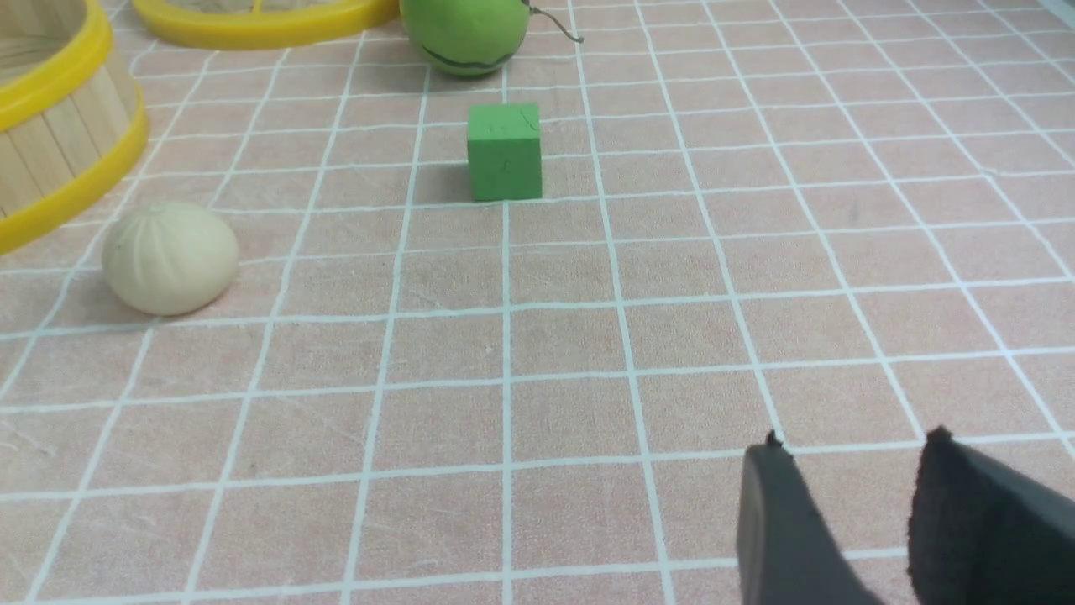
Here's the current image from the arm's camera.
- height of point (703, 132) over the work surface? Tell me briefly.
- It's 0 mm up.
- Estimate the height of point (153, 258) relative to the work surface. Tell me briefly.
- Its height is 30 mm.
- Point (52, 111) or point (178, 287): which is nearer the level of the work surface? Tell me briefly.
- Point (178, 287) is lower.
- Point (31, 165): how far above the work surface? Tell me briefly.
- It's 34 mm up.
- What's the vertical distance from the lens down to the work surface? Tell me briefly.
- It's 221 mm up.
